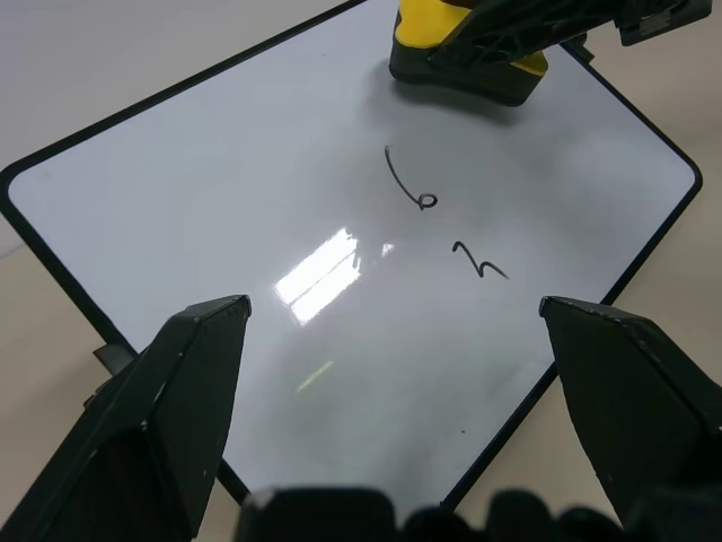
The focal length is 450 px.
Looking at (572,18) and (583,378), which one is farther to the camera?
(572,18)

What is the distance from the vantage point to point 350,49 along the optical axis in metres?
0.223

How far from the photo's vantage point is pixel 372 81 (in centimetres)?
21.8

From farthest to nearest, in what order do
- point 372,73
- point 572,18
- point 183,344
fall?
point 372,73 > point 572,18 > point 183,344

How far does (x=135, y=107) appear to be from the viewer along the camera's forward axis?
0.179m

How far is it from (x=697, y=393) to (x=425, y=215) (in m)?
0.142

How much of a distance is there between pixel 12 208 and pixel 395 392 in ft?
0.482

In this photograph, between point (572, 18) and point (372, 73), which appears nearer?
point (572, 18)

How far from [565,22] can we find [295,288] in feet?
0.458

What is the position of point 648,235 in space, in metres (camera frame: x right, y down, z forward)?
(0.138, -0.018, 0.211)

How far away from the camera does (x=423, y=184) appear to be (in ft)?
0.662

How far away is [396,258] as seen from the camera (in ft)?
0.608

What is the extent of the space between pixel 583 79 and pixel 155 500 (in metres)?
0.276

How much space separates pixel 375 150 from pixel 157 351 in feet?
0.512

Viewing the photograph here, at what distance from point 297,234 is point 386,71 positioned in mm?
105

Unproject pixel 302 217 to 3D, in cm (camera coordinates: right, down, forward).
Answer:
(-2.4, -2.3, 18.2)

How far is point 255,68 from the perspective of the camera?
0.203 metres

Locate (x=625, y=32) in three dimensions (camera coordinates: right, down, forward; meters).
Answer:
(0.099, -0.090, 0.163)

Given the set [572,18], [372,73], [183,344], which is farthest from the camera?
[372,73]

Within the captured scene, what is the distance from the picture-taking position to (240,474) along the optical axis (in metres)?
0.139

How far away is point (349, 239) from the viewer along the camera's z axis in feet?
0.600

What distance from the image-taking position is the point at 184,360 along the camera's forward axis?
6.7 cm

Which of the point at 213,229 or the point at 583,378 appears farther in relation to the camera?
the point at 213,229
